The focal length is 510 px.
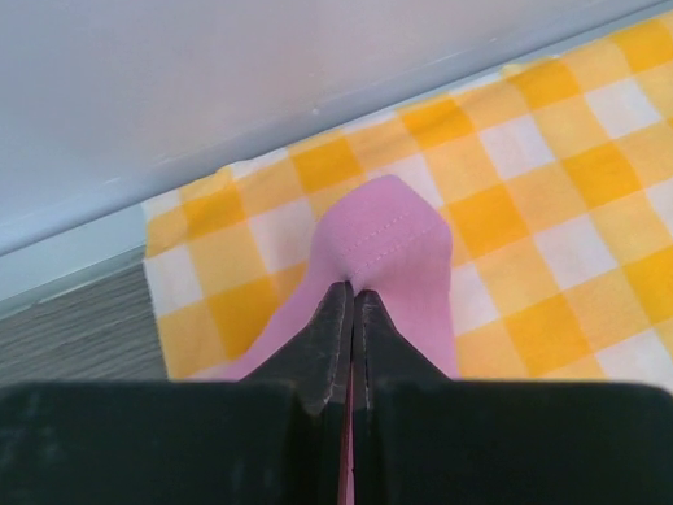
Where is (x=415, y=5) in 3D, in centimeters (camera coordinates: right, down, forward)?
(2.8, -8.8, 17.8)

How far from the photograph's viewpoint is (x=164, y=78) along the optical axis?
0.552ft

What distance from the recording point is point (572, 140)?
213 mm

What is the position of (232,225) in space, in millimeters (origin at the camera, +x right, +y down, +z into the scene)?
(-43, -11, 214)

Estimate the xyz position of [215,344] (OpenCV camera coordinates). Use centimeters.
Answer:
(-4.7, 3.6, 20.0)

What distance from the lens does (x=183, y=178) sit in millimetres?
230

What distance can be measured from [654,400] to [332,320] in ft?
0.275

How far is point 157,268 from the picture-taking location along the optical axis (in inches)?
8.31

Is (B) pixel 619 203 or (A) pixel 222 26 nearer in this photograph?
(A) pixel 222 26

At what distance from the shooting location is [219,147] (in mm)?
218

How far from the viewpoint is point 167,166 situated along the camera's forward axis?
217 millimetres

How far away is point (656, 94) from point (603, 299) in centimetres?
9.9

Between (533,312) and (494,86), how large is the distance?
104 millimetres

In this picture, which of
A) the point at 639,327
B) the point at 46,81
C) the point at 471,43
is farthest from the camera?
the point at 471,43

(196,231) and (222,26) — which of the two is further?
(196,231)

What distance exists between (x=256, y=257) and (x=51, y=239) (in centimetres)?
10.0

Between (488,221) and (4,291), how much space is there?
20.9 centimetres

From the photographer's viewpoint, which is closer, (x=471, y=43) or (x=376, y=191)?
(x=376, y=191)

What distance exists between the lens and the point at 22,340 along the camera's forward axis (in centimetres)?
21.3

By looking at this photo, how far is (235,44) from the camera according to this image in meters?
0.166

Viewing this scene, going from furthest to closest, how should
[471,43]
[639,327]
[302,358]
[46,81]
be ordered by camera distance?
1. [471,43]
2. [639,327]
3. [46,81]
4. [302,358]

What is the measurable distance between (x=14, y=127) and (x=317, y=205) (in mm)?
108

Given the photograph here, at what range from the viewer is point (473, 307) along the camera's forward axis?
0.197 metres
